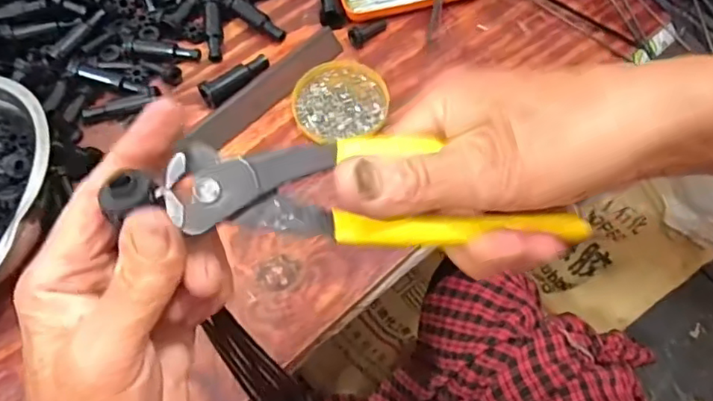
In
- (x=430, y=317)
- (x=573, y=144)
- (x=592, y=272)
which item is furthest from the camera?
(x=592, y=272)

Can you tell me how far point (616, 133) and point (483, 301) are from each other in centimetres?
46.4

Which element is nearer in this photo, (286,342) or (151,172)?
(151,172)

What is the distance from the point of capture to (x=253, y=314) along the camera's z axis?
0.45m

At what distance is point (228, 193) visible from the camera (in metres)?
0.21

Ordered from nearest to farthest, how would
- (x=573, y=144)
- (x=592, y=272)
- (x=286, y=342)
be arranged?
(x=573, y=144) < (x=286, y=342) < (x=592, y=272)

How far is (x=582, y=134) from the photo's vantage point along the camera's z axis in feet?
0.64

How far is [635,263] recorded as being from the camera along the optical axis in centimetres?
119.0

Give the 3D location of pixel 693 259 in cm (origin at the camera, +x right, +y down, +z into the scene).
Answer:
(69.8, 12.2, 118.5)

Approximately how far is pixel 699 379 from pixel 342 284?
3.251 feet

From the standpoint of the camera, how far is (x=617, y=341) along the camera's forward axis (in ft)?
2.21

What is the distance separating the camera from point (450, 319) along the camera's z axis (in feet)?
2.13

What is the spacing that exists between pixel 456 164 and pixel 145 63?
41.6 cm

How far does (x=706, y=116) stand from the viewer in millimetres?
200

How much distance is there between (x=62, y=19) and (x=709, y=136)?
0.54 meters

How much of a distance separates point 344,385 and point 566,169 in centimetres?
97.9

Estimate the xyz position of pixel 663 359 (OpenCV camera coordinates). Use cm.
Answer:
(60.5, 31.3, 113.7)

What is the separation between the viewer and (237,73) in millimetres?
524

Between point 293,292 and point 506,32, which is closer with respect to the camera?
point 293,292

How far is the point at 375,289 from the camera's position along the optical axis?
0.45 meters

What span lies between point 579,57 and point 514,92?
0.37m

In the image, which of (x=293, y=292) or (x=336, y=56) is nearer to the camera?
(x=293, y=292)

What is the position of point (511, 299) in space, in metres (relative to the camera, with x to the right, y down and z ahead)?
(0.168, 0.106, 0.630)
